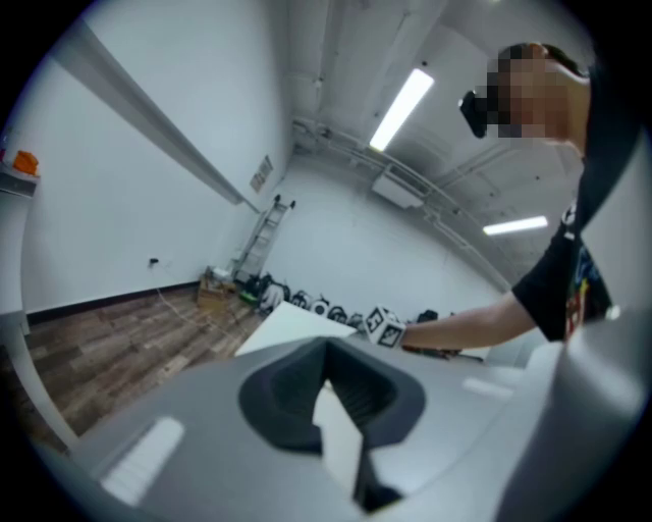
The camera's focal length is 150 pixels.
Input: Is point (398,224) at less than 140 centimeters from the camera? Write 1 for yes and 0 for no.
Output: 0
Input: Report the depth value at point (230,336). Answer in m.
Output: Depth: 1.341 meters.
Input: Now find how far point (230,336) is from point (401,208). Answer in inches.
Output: Roughly 156.2 inches in a straight line.
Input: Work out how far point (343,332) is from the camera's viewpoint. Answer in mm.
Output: Somewhere near 725 millimeters.
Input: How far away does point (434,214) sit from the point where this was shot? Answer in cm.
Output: 284.7 centimeters.
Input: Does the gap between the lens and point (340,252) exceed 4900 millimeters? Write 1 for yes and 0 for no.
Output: 0
